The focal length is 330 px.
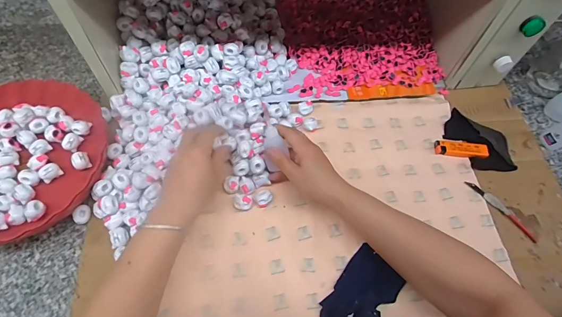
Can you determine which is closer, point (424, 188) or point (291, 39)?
point (424, 188)

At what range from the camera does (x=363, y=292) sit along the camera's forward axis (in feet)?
1.343

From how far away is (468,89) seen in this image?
575mm

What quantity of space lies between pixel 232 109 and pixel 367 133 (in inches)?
8.77

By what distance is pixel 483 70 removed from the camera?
554mm

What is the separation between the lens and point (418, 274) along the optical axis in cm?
37.3

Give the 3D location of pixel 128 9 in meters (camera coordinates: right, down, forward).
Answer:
(-0.235, -0.229, 0.503)

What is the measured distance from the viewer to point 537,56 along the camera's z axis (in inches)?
24.89

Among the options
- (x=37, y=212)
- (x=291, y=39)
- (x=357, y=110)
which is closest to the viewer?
(x=37, y=212)

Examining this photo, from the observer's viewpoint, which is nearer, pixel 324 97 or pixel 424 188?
pixel 424 188

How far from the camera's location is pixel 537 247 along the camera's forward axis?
0.456m

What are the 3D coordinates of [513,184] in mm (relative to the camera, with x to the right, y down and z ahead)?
(351, 39, 495)

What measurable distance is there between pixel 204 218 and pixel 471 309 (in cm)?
32.9

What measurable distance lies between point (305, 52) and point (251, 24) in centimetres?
11.5

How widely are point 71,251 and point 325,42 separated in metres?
0.522

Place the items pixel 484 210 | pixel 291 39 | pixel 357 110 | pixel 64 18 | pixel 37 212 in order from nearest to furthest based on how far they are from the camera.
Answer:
pixel 64 18, pixel 37 212, pixel 484 210, pixel 357 110, pixel 291 39

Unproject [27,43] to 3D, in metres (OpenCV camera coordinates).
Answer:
(-0.461, -0.208, 0.595)

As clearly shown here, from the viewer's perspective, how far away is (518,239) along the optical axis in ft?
1.508

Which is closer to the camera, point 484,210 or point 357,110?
point 484,210

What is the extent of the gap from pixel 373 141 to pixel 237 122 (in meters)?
0.223

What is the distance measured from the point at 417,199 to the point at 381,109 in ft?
0.541

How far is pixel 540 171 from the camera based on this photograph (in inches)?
20.09

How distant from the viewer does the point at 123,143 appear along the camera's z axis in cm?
48.7
